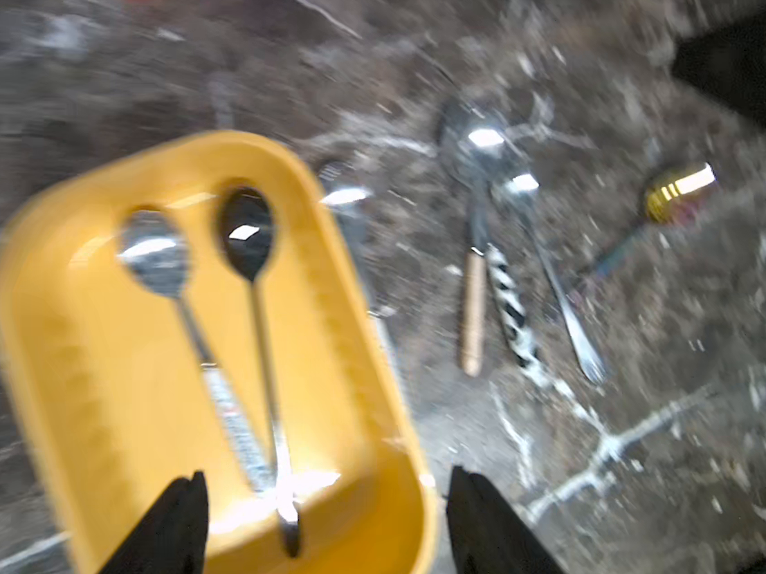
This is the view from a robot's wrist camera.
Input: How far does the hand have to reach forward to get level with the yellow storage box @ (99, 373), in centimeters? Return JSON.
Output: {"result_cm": 14.7}
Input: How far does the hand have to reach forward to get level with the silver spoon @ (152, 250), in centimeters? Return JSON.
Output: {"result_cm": 17.6}
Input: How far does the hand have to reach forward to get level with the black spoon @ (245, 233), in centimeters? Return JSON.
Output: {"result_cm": 18.5}
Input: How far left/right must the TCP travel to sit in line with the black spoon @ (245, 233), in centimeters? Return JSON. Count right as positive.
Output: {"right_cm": -4.5}
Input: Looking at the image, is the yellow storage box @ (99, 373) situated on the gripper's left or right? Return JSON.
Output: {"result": "left"}
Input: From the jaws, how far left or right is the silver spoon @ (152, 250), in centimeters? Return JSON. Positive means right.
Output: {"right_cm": -9.9}
